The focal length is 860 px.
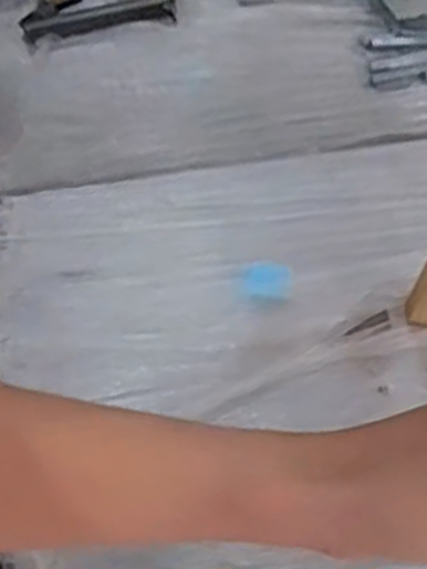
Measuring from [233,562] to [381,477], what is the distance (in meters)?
0.583

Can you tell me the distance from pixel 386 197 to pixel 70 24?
41.9cm

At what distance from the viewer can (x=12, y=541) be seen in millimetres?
329

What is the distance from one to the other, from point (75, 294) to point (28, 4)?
14.37 inches

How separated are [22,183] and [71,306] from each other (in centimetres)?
15.5

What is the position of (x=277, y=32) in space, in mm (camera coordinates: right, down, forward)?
(75, -288, 1068)

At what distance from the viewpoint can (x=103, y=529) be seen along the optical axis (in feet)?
1.014

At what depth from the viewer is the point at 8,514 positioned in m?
0.317

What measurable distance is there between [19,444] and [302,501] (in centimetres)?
10.7

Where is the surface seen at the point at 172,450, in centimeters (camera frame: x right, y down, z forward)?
(-1.4, 5.6, 28.8)

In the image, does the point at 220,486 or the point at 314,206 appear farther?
the point at 314,206

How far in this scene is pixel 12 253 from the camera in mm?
948

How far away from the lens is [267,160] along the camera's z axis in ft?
3.299

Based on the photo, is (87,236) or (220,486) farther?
(87,236)

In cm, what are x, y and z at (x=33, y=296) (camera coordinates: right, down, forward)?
(-19.1, 1.5, 93.3)

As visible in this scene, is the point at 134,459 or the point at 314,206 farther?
the point at 314,206

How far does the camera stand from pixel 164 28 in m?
1.068

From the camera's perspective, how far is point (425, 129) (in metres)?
1.020

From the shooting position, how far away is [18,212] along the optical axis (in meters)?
0.967

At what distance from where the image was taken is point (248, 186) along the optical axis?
3.252 feet

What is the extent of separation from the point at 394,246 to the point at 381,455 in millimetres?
704
